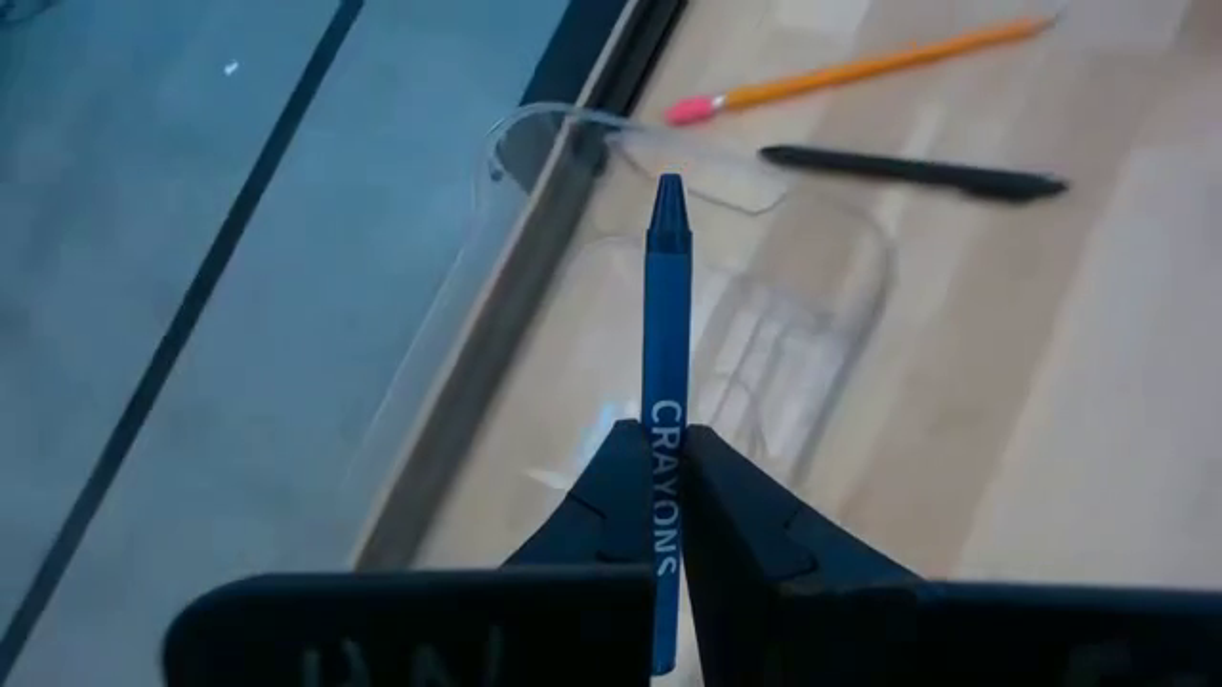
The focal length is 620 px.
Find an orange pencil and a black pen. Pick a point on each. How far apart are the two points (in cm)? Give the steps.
Orange pencil: at (697, 107), depth ≈ 34.6 cm
Black pen: at (999, 184), depth ≈ 29.7 cm
Gap across the image ≈ 15.1 cm
Depth gap = 34.6 − 29.7 = 4.9 cm
Straight-line distance = √(gap across the image² + depth gap²) = √(15.1² + 4.9²) = 15.9 cm
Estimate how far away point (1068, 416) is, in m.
0.27
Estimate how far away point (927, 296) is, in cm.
29.9
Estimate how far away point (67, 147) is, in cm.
180.3
